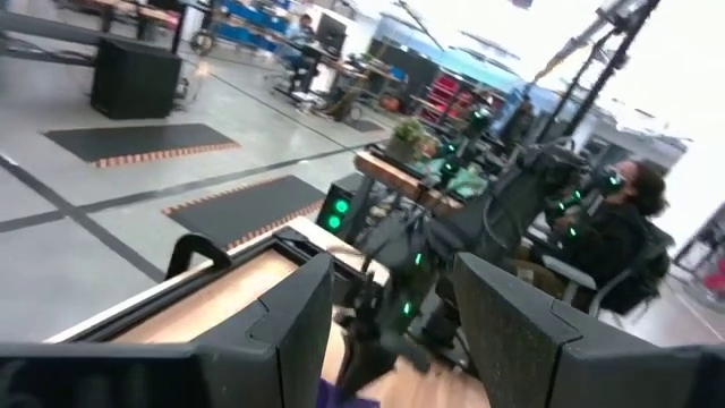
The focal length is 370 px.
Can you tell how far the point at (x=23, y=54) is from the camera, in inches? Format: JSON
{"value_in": 109.4}
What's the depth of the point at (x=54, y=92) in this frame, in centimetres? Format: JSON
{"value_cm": 296.5}
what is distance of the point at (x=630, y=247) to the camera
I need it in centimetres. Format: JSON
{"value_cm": 169.3}
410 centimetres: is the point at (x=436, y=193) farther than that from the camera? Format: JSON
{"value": false}
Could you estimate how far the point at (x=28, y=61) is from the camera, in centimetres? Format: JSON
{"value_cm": 324.9}
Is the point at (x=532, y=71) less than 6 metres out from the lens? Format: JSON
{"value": true}
